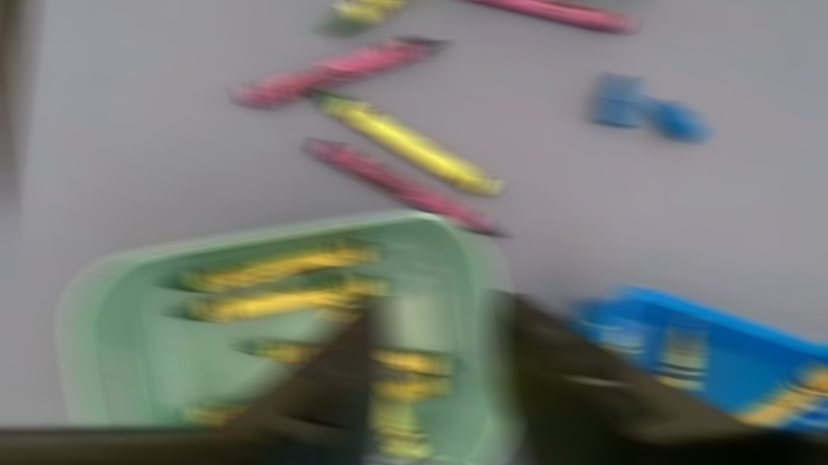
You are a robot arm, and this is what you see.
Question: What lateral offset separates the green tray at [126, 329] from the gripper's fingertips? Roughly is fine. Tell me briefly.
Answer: 0.12 meters left, roughly.

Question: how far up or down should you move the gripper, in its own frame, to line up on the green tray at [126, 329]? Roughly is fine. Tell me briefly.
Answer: 0.06 meters down in the tool frame.

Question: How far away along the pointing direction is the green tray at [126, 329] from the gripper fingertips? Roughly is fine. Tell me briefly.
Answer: Still 0.10 meters.

